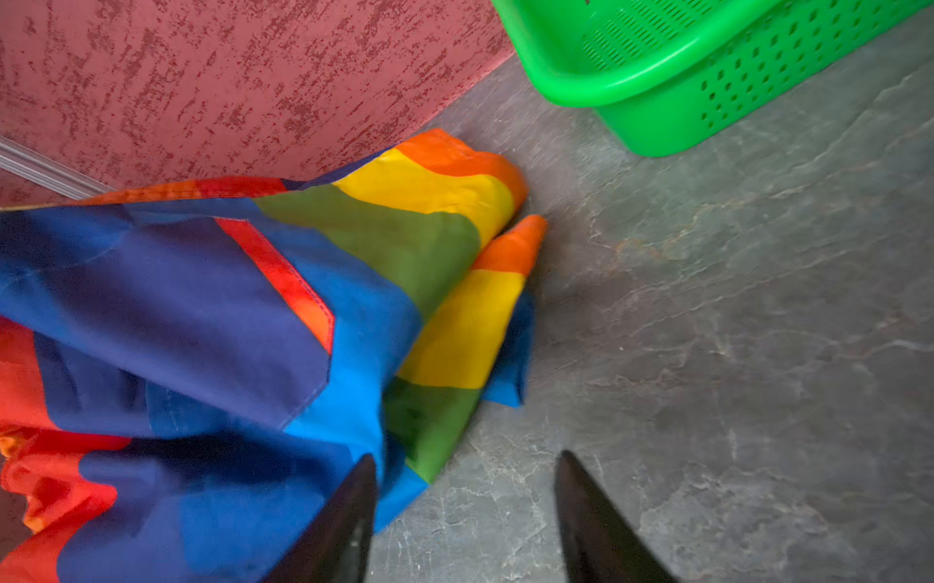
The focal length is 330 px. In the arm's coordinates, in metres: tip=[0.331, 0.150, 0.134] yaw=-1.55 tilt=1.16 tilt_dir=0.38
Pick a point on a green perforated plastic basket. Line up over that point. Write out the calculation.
Green perforated plastic basket: pixel (673, 65)
Spot straight below the gripper: (605, 484)
Offset right in the picture ≈ 0.094 m
Offset up in the picture ≈ 0.137 m
Picture right, in the arm's axes = (cos(yaw), sin(yaw)) = (cos(-1.55), sin(-1.55)) = (0.021, -1.000)
Picture up, in the arm's axes = (-sin(yaw), cos(yaw)) = (1.000, 0.021)
Move = offset right × picture right + offset up × picture up = 0.094 × (0.021, -1.000) + 0.137 × (1.000, 0.021) = (0.139, -0.091) m
New position = tip + move = (0.331, 0.150) + (0.139, -0.091) = (0.470, 0.059) m
Distance to move = √(0.139² + (-0.091)²) = 0.166 m
Lined up before moving (within 0.02 m)? 0.166 ≥ 0.02, so no
